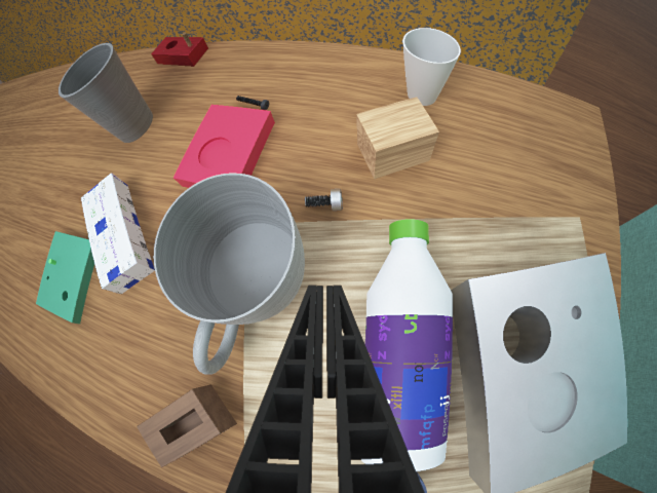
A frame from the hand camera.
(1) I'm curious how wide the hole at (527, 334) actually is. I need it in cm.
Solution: 4.0
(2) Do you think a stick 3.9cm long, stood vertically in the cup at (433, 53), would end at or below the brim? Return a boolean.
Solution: true
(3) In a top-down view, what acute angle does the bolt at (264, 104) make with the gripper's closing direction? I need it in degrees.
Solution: 25
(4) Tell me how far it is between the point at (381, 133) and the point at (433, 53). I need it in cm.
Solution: 12.2
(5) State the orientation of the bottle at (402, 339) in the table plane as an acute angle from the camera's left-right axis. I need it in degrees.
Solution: 87
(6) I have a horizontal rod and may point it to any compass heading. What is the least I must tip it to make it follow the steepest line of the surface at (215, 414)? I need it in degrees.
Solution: 89
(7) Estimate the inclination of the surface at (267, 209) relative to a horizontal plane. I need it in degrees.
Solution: 83
